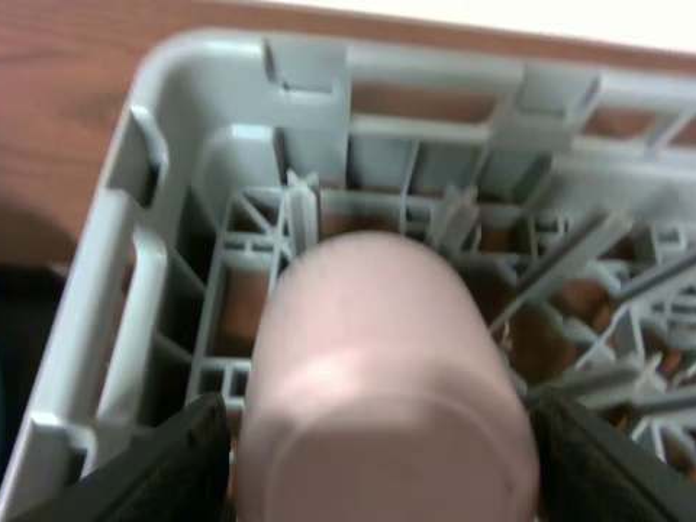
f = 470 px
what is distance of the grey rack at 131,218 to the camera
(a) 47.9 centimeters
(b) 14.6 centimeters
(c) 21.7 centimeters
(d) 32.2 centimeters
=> (b)
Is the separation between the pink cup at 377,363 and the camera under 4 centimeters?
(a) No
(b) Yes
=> (a)
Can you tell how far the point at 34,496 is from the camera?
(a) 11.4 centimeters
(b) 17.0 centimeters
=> (a)
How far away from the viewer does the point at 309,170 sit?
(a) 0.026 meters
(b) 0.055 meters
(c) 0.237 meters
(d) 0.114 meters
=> (c)
